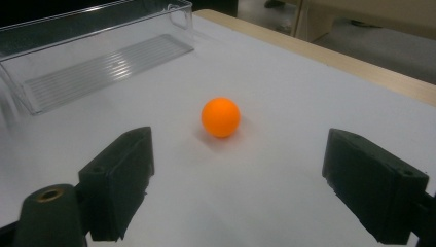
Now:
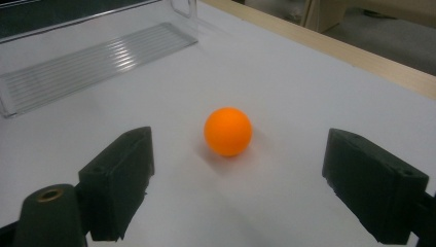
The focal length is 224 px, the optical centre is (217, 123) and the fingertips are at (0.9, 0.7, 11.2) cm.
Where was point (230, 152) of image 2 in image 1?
[224, 134]
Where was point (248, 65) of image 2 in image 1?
[239, 67]
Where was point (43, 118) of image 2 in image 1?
[64, 115]
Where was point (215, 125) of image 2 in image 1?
[210, 111]
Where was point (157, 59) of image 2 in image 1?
[159, 64]
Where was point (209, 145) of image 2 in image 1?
[206, 129]
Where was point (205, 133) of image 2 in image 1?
[202, 119]
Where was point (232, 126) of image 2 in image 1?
[225, 112]
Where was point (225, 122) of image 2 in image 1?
[219, 109]
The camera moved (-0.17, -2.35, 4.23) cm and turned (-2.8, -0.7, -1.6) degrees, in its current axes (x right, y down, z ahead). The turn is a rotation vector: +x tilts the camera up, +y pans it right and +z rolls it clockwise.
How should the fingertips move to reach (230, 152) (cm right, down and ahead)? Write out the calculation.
In image 1: (224, 134)
Lens distortion: small
Corrected for the turn = (224, 134) rotated by (2.8, 0.7, 1.6) degrees = (227, 123)
Parallax in y = 123 - 152 = -29 px
Pixels from centre = 123 - 123 = 0 px
Depth = (focal length · move down - pixels from centre · move ahead) / parallax = (224 · (-2.35) - 0 · 4.23) / (-29) = (-526.4 - 0) / (-29) = -526.4 / (-29) = 18.2 cm
Right of the camera = (x - centre x) · depth / focal length = (230 - 217) · 18.2 / 224 = 1.1 cm
Down from the camera = (y - centre y) · depth / focal length = (152 - 123) · 18.2 / 224 = 2.4 cm
Offset = (right, down, depth) - fingertips = (1.1, 2.4, 18.2) - (0.9, 0.7, 11.2) = (0.2, 1.7, 7.0) cm
Between the fingers? no
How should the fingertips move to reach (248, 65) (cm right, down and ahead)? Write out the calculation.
In image 1: (239, 67)
Lens distortion: small
Corrected for the turn = (239, 67) rotated by (2.8, 0.7, 1.6) degrees = (244, 56)
Parallax in y = 56 - 65 = -9 px, too small to triangulate
Estimated depth ≈ 29.7 cm
Right of the camera = (x - centre x) · depth / focal length = (248 - 217) · 29.7 / 224 = 4.1 cm
Down from the camera = (y - centre y) · depth / focal length = (65 - 123) · 29.7 / 224 = -7.7 cm
Offset = (right, down, depth) - fingertips = (4.1, -7.7, 29.7) - (0.9, 0.7, 11.2) = (3.2, -8.4, 18.5) cm
Between the fingers? no
